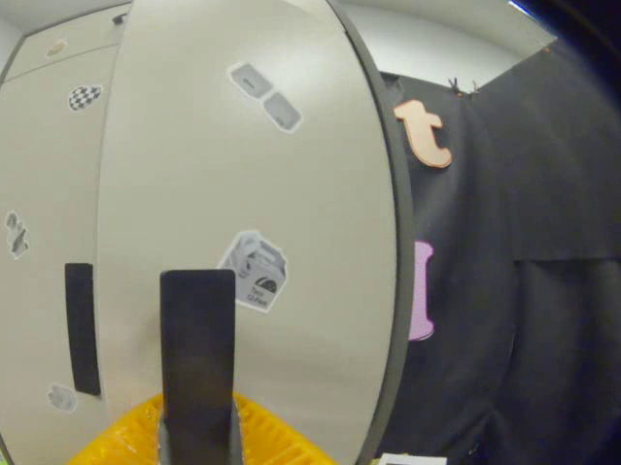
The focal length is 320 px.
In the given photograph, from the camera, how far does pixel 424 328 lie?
32.79 inches

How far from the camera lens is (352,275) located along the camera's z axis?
25.2 cm

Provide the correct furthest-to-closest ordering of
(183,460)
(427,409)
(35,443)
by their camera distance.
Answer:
(427,409), (35,443), (183,460)

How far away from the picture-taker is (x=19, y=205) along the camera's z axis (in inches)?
9.45

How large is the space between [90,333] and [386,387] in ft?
0.94

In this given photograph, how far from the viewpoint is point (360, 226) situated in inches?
10.31

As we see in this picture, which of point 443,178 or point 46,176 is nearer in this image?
point 46,176

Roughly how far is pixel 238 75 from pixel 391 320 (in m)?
0.28

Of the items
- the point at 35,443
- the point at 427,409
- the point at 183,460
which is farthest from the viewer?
the point at 427,409

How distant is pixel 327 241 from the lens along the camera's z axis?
24.7 centimetres

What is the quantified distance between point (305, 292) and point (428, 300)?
750mm

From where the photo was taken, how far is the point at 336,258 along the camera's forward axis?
0.814 feet

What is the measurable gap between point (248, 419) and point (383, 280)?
0.19m

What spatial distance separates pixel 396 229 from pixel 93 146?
0.32 metres

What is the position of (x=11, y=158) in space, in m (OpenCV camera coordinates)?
(-0.350, -0.130, 0.245)

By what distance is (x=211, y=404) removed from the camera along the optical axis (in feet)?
0.34

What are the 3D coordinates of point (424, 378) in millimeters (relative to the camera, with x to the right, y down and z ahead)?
(396, 470, 837)

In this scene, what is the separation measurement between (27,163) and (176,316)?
337 millimetres

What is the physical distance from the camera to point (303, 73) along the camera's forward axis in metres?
0.28

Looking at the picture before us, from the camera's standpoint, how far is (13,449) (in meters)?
0.18

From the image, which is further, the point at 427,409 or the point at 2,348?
the point at 427,409

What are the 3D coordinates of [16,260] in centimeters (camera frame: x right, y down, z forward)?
(-32.1, 2.3, 23.0)
